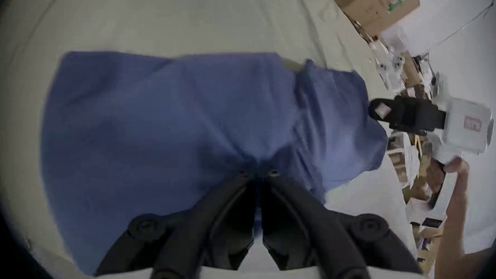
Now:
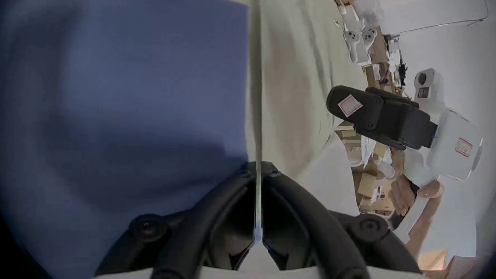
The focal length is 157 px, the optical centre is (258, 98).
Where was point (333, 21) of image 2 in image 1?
[367, 59]
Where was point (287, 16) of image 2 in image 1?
[339, 65]
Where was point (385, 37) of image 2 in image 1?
[416, 59]
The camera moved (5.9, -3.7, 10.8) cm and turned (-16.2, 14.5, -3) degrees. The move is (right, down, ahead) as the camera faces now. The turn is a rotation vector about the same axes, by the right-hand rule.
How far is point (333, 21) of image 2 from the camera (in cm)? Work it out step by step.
Match in image 1: (367, 59)
Lens distortion: too large to triangulate
Depth ≈ 41.1 cm
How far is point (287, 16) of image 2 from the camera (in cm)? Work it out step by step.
Match in image 1: (339, 65)
Lens distortion: too large to triangulate
Depth ≈ 19.7 cm
